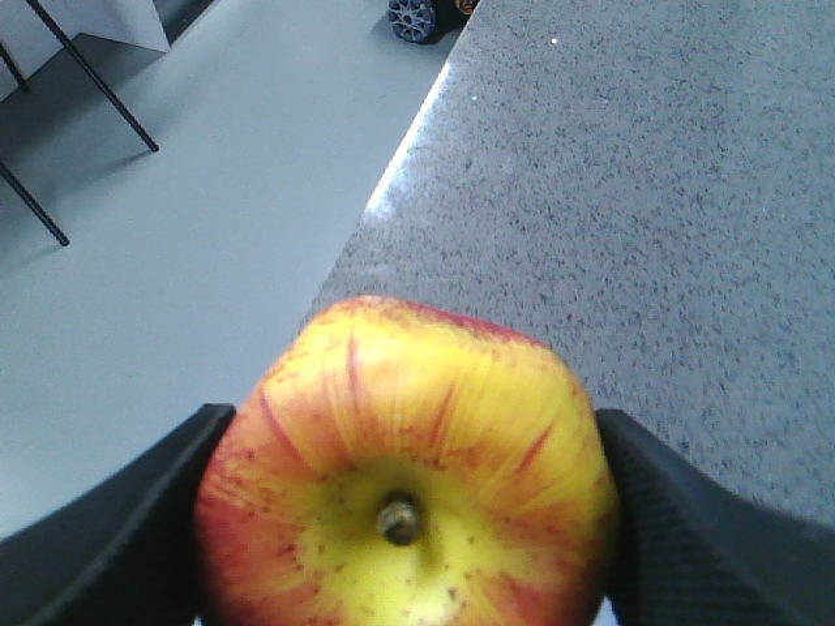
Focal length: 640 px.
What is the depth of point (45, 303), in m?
1.444
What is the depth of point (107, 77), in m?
1.908
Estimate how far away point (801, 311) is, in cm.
37.6
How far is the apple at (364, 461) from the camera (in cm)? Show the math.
Physical size: about 5.9 cm
Opposite edges: (210, 461), (604, 461)
Size in the image = 604 - 210 = 394 px
Distance = focal length * physical size / size in the image = 640 * 5.9 / 394 = 9.6 cm
